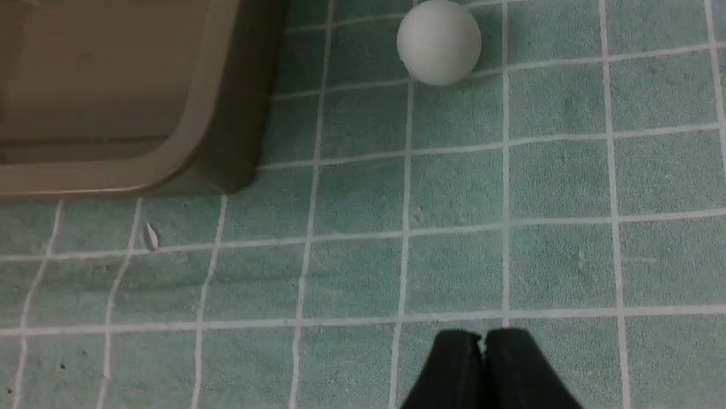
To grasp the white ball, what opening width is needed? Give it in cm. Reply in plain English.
I'd put it at 4.0 cm.
